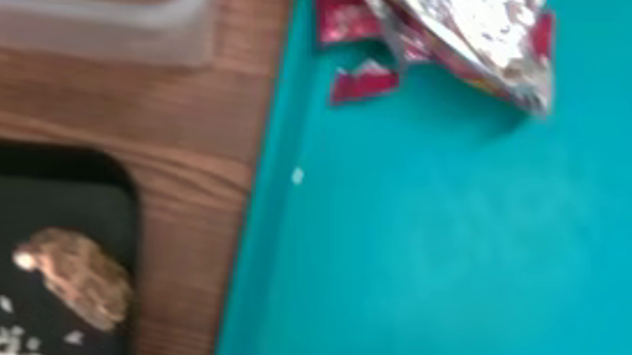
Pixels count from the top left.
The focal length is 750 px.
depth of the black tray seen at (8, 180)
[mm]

345 millimetres.

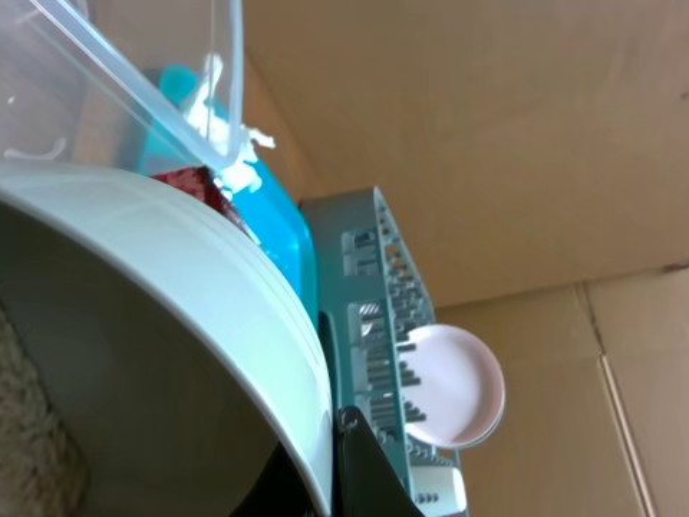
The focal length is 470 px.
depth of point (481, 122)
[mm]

687 millimetres.

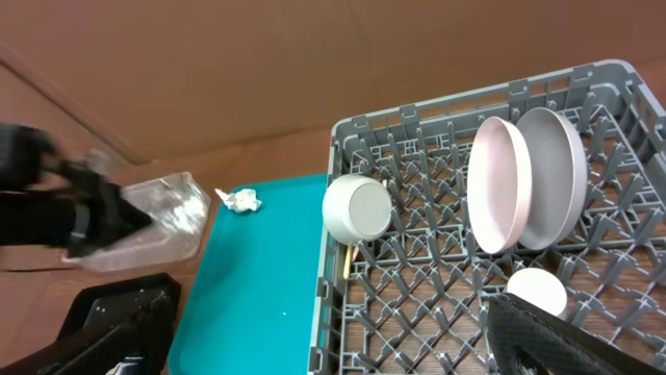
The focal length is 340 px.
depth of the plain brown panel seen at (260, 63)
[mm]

721 millimetres.

